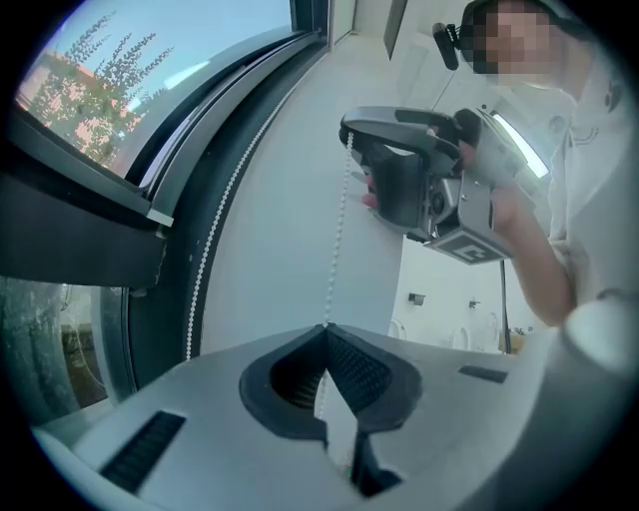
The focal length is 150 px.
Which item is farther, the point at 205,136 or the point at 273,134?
the point at 273,134

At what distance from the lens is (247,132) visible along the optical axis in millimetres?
167

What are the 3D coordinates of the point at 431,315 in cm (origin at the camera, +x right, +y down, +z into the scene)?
(134.9, 75.8, 152.1)

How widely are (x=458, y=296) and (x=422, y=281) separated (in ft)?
2.118

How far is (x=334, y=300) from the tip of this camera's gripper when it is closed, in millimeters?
52

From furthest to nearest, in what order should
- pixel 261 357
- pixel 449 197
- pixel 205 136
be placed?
pixel 205 136 > pixel 449 197 > pixel 261 357

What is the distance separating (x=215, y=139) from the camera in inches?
6.10

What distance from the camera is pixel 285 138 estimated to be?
200 mm

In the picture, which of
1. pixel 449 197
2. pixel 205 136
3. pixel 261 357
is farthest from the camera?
pixel 205 136

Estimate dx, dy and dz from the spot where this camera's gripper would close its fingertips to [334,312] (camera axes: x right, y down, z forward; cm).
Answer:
(0.7, 1.2, 4.9)

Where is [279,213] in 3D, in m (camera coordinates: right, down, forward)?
(-0.052, -0.051, 0.179)

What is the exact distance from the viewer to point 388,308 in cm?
15.8

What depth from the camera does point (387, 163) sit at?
11.8cm

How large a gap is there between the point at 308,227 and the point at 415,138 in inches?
5.42

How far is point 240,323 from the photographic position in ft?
0.512

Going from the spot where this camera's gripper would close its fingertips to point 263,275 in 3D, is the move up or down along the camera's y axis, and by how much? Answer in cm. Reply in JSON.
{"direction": "up", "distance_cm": 2.8}

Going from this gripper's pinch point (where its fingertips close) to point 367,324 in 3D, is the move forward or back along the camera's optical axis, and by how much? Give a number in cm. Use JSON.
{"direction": "forward", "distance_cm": 4.5}

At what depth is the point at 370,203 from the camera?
149 millimetres

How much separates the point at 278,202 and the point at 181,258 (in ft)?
0.440

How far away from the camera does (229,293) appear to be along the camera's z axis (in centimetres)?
16.2

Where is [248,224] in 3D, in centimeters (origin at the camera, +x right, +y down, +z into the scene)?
(-9.2, -3.8, 17.8)

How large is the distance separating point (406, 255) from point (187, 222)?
77.03 inches

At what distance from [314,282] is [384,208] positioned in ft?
0.353

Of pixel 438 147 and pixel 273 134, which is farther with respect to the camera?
pixel 273 134

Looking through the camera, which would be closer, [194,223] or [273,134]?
[194,223]

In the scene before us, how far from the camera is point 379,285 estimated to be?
0.533ft

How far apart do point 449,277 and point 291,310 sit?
7.441ft
